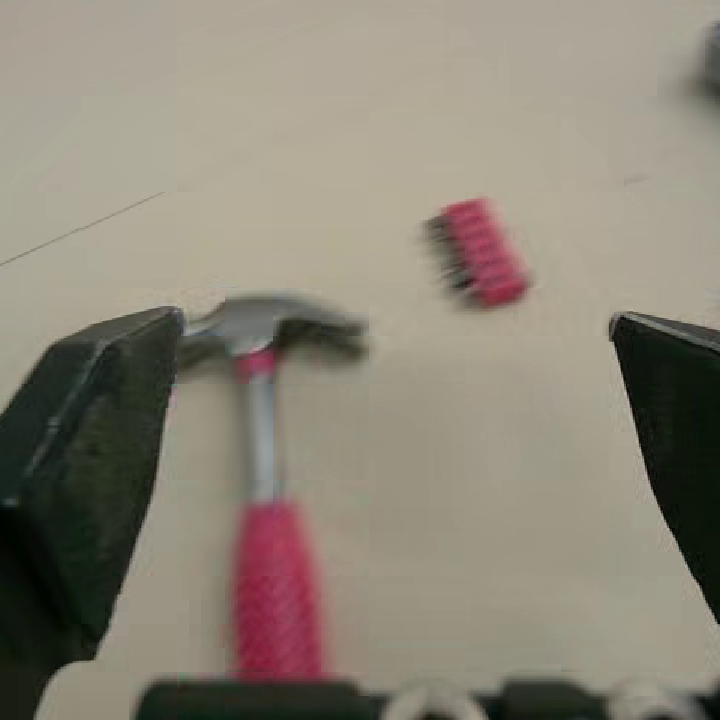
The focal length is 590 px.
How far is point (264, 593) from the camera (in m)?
0.15
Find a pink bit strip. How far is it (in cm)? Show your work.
Pixel: (476, 254)
Opposite edges: (444, 274), (507, 239)
Size in the image = sqrt((507 - 444)^2 + (274 - 239)^2) = 72 px
Real size: about 2.8 cm
Distance = focal length * real size / size in the image = 590 * 2.8 / 72 = 22.9 cm
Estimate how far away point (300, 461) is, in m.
0.18
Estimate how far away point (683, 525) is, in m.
0.08
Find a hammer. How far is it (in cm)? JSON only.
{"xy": [261, 497], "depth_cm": 17.0}
